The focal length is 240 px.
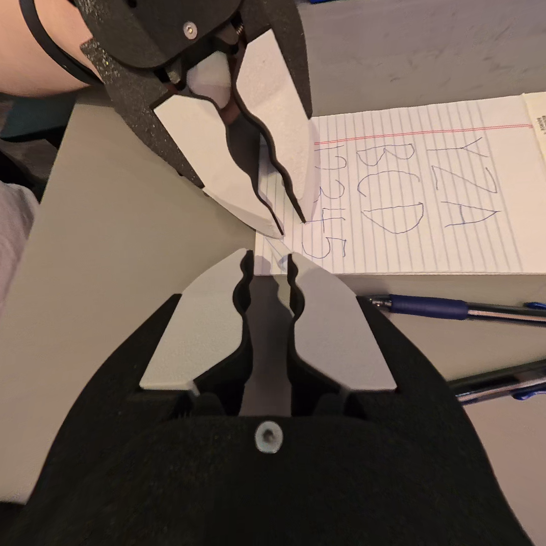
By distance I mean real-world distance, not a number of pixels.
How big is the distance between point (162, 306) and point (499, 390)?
0.163m

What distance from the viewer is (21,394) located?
16.0cm

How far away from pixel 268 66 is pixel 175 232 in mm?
119

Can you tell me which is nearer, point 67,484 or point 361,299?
point 67,484

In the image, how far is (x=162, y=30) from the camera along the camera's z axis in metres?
0.099

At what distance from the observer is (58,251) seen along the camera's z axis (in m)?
0.188

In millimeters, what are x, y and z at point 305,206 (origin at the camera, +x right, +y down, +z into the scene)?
(20, -41, 147)

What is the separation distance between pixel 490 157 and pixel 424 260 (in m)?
0.087

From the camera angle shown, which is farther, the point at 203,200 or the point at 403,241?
the point at 203,200

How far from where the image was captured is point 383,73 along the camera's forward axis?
191mm

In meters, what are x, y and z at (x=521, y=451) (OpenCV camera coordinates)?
(0.122, 0.087, 0.118)

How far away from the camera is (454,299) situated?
0.140 meters

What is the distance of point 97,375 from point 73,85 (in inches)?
11.48

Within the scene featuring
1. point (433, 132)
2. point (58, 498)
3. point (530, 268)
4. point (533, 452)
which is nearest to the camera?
point (58, 498)

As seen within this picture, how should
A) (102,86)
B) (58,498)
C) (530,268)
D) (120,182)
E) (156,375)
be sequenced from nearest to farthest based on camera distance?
(58,498) < (156,375) < (530,268) < (120,182) < (102,86)

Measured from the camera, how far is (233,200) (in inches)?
5.32

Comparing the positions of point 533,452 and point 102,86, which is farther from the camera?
point 102,86

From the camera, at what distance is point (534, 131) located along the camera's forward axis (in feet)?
0.522

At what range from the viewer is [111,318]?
0.547 ft

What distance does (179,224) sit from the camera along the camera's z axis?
0.591 ft

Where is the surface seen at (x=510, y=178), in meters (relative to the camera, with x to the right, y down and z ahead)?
(0.152, -0.061, 0.153)

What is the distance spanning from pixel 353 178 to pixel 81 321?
8.68 inches

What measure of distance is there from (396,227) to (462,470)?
0.134 m
